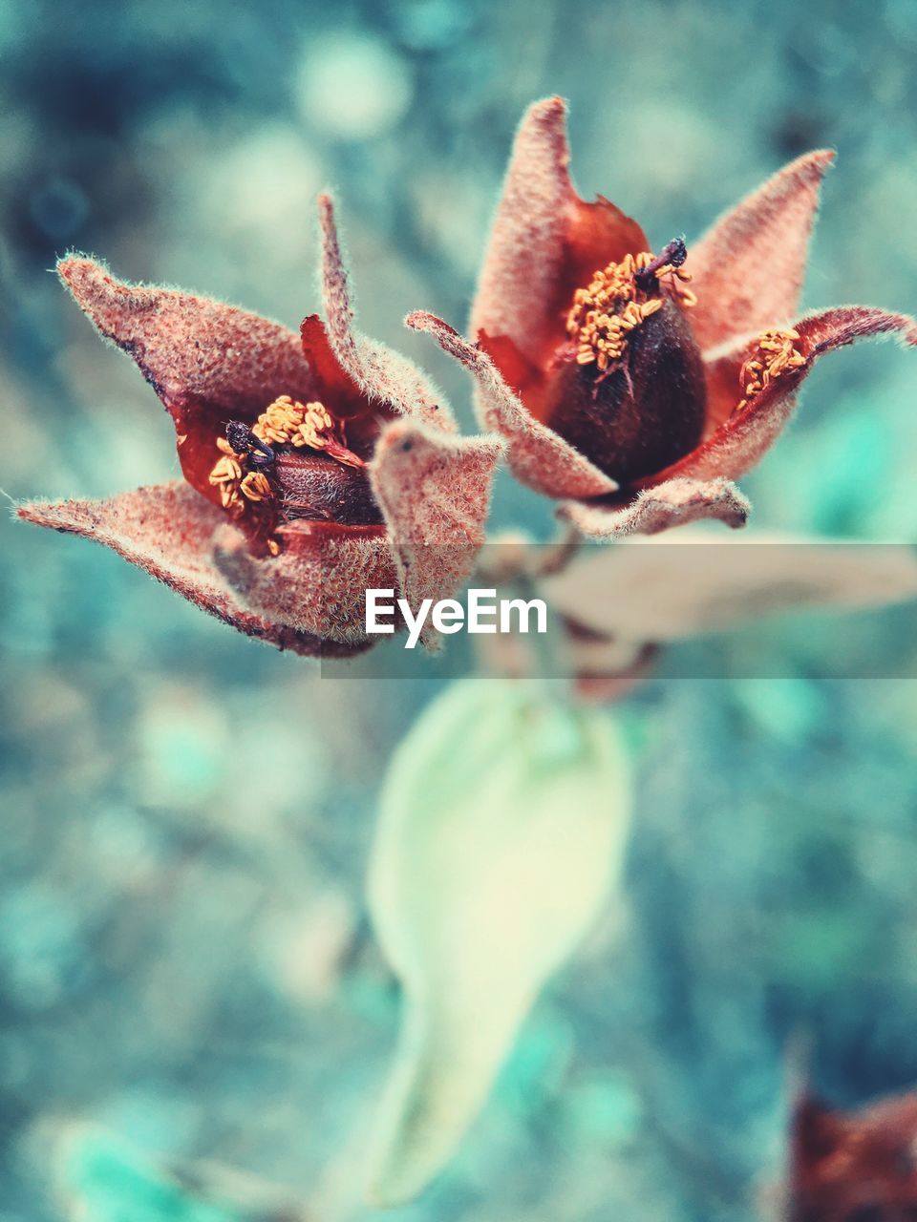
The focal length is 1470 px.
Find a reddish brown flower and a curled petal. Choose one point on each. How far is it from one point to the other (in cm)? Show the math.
Reddish brown flower: at (284, 465), depth ≈ 6.9 cm
Curled petal: at (178, 555), depth ≈ 7.1 cm
Offset in the image plane ≈ 0.7 cm
Depth offset = 7.1 - 6.9 = 0.2 cm
Total distance = sqrt(offset in the image plane^2 + depth offset^2) = sqrt(0.7^2 + 0.2^2) = 0.7 cm
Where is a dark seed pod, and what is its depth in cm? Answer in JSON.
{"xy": [633, 401], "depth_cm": 7.1}
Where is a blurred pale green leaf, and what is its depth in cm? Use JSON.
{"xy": [483, 895], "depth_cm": 9.1}
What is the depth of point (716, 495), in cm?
6.4
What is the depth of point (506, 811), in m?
0.096
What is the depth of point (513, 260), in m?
0.076
